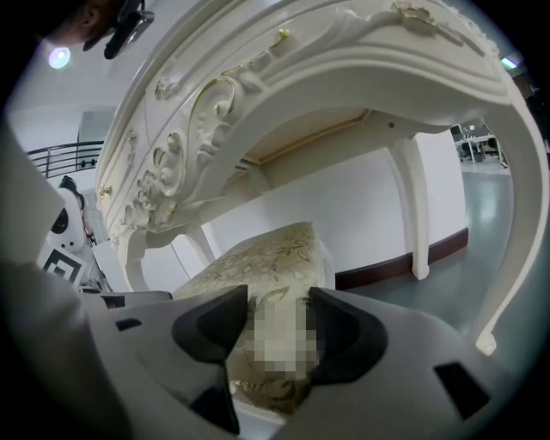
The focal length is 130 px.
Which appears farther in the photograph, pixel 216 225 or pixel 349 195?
pixel 216 225

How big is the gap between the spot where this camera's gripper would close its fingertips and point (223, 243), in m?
0.671

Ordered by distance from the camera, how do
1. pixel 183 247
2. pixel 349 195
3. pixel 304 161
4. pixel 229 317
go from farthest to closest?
pixel 183 247
pixel 349 195
pixel 304 161
pixel 229 317

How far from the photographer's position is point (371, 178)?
0.386 metres

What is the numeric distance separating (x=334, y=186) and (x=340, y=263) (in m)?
0.331

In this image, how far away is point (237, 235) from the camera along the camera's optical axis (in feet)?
2.153

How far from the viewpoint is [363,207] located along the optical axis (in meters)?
0.429

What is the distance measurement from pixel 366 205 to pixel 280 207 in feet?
1.109

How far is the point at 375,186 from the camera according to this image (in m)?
0.389

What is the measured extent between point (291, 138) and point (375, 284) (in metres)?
0.650

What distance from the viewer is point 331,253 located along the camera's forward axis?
0.524m

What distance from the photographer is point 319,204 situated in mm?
483

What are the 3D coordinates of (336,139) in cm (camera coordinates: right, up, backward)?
(17.4, 24.0, -31.3)

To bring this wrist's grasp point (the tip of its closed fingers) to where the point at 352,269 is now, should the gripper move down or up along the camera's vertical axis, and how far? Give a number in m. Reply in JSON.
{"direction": "down", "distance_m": 0.153}

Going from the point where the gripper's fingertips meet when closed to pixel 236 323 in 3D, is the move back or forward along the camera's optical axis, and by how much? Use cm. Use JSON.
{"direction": "back", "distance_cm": 3.0}

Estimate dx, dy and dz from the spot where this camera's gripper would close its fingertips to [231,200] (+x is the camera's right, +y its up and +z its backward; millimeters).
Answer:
(-161, 139, -366)

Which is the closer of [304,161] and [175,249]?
[304,161]

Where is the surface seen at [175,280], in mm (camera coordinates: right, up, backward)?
(-887, -508, -925)

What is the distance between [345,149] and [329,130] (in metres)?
0.077

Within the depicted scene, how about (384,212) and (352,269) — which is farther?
(352,269)

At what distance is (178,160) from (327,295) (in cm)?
14.9

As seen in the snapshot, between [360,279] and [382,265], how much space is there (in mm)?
115

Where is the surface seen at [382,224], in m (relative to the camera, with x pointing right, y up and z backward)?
(0.416, -0.005, -0.418)

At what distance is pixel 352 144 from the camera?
0.305 metres

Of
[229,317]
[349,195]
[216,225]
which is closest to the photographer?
[229,317]

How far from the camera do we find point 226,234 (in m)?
0.680

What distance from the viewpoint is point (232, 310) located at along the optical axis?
0.242 feet
